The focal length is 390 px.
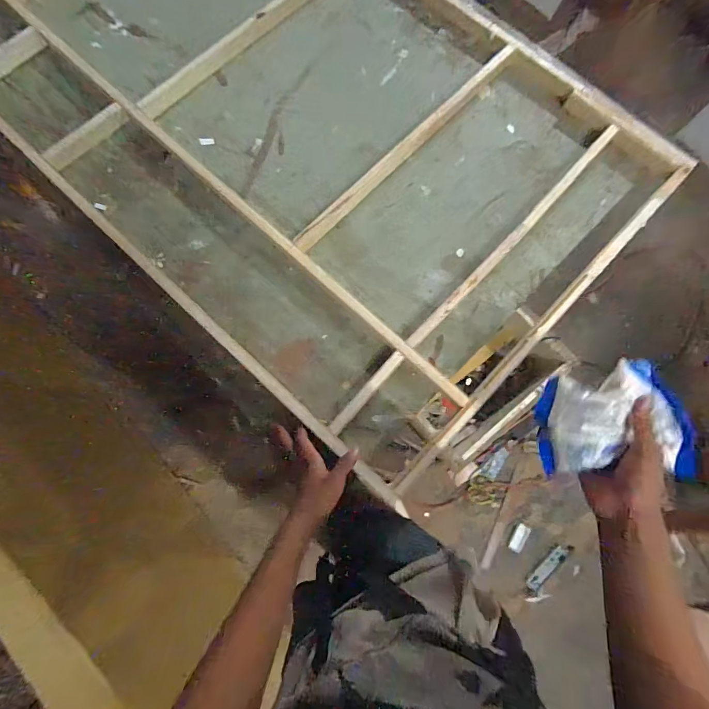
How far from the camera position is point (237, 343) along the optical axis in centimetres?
64.1

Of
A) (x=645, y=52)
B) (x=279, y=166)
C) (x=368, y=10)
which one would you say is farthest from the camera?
(x=645, y=52)

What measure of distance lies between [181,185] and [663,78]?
2.41 m

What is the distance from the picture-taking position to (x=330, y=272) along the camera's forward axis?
0.67 metres

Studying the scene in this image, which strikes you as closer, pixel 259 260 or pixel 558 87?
pixel 259 260

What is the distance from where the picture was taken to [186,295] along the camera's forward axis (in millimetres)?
652

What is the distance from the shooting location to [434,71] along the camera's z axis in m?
0.78

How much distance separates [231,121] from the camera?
0.74 m

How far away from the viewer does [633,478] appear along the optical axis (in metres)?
0.41

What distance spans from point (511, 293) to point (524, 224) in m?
0.12

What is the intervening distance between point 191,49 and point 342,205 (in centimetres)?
50.3

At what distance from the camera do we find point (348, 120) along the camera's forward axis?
29.72 inches

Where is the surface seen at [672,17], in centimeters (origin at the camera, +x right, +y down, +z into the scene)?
(142.4, -150.9, 174.9)

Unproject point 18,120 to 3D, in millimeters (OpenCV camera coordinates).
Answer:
(-639, -445, 742)

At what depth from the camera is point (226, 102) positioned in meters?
0.75

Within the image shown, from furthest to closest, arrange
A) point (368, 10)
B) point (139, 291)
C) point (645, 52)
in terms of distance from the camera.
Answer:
point (645, 52), point (368, 10), point (139, 291)

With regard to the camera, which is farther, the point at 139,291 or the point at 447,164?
the point at 447,164

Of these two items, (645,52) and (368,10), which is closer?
(368,10)

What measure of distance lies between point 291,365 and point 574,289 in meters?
0.49

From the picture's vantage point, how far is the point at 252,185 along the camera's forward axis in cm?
70.7

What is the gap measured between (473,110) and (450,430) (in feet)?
2.04

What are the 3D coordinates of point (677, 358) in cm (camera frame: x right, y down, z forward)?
(136.4, 1.9, 164.6)

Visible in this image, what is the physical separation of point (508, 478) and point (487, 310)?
933mm
